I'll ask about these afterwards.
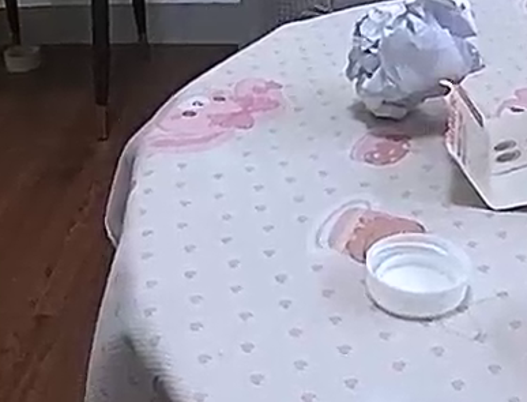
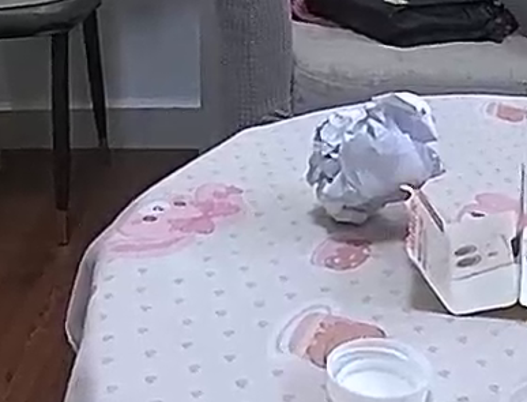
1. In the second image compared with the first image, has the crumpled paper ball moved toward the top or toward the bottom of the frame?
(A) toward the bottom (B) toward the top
(A)
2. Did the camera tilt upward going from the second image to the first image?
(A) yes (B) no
(B)
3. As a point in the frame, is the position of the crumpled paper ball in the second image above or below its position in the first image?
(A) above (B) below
(B)
